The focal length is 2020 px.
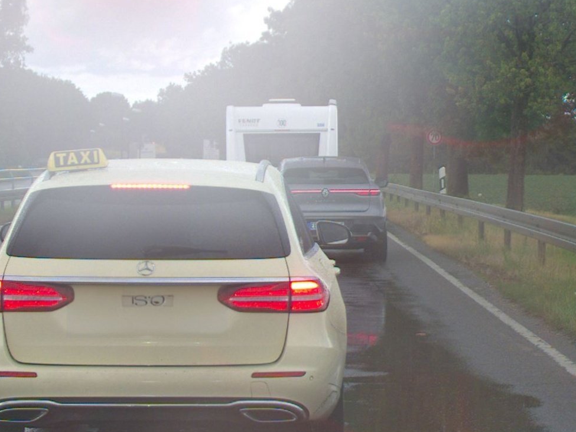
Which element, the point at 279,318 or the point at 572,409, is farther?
the point at 572,409

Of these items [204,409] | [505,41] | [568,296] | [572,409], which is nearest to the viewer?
[204,409]

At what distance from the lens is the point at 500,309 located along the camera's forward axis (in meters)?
20.1

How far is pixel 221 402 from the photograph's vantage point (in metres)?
8.80

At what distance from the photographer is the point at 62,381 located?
29.0 feet

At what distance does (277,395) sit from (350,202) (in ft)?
63.2

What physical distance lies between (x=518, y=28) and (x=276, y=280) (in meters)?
43.9

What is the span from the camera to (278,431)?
889 centimetres

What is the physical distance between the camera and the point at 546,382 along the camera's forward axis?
13545 millimetres

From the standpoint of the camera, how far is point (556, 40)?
5340 centimetres

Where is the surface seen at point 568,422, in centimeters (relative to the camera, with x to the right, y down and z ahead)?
(162, 118, 1164)

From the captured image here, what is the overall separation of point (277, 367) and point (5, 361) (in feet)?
3.92

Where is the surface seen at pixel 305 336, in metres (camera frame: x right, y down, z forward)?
(0.07, 0.53, 8.93)

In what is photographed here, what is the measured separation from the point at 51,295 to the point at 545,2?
149ft

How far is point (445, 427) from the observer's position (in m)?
8.85

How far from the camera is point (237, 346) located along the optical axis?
8886mm

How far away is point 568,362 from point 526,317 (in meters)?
4.43

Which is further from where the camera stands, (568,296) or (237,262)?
(568,296)

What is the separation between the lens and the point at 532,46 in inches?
2205

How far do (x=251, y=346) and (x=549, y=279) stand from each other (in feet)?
49.7

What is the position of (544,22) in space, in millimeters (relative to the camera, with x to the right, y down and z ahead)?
(7249, -5430, 56821)

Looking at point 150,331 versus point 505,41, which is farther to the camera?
point 505,41

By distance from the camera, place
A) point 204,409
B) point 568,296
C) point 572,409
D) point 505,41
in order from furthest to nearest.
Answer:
1. point 505,41
2. point 568,296
3. point 572,409
4. point 204,409
